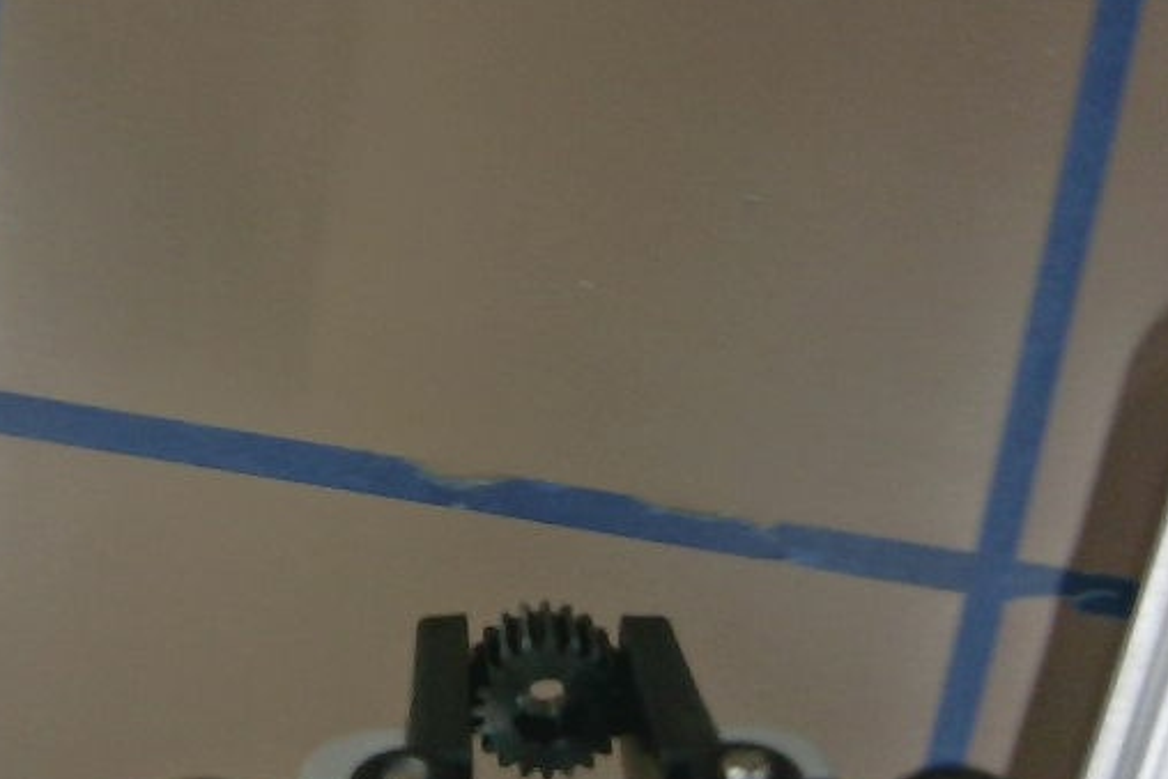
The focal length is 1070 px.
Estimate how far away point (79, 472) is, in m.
0.241
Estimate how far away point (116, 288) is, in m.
0.234
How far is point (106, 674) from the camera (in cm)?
25.0
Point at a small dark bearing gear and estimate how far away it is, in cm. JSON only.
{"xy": [543, 665], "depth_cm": 14.3}
